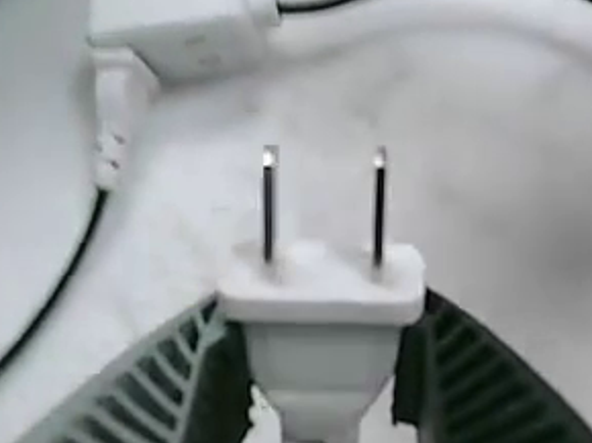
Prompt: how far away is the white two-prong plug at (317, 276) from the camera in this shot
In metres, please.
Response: It's about 0.119 metres away.

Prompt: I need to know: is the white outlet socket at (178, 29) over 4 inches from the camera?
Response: yes

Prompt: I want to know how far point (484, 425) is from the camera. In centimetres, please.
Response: About 10.0 centimetres from the camera.

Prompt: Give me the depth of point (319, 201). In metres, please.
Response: It's roughly 0.234 metres from the lens.

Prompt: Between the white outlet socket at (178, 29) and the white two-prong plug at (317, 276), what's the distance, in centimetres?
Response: Roughly 14.5 centimetres.

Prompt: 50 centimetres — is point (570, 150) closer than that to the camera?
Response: yes

